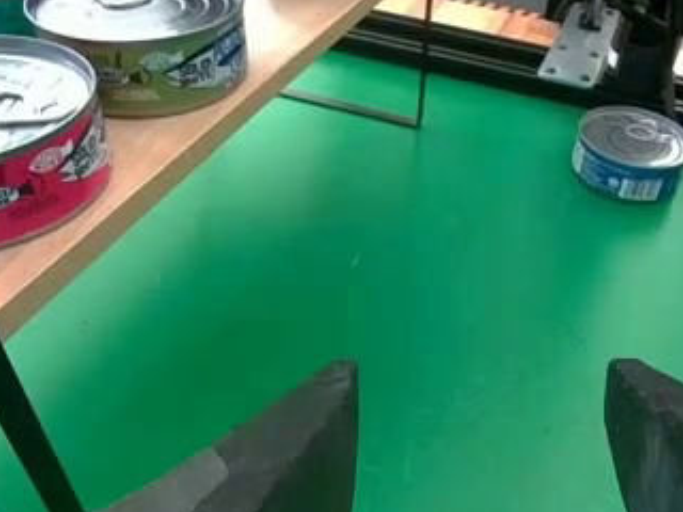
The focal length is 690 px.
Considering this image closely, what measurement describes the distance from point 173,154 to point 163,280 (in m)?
0.18

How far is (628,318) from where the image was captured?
15.73 inches

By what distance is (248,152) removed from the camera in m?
0.54

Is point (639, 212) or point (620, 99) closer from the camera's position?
point (639, 212)

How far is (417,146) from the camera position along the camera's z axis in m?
0.54

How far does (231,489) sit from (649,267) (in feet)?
1.40

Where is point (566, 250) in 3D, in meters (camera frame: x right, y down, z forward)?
(0.150, -0.004, 0.448)

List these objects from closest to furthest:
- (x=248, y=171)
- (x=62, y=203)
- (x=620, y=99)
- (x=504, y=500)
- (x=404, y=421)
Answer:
(x=62, y=203) < (x=504, y=500) < (x=404, y=421) < (x=248, y=171) < (x=620, y=99)

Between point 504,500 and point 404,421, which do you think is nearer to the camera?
point 504,500

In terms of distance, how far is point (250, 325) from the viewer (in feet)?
1.32

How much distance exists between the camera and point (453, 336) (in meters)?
0.39

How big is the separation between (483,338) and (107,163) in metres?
0.23

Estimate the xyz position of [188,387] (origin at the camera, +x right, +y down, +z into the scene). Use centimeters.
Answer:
(-7.8, 6.9, 37.0)

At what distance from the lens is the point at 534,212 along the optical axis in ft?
1.57

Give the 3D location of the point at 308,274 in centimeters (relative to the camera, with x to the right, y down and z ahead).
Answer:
(-1.9, 1.1, 43.5)

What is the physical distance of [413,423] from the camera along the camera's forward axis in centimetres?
34.9

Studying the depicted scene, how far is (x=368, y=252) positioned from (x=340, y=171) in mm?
93

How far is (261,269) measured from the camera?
0.44 m

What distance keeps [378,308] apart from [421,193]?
12.0cm

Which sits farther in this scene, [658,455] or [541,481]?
[541,481]

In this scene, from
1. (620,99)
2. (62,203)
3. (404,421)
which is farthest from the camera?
(620,99)

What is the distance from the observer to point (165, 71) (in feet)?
0.90

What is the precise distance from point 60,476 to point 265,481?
208 mm
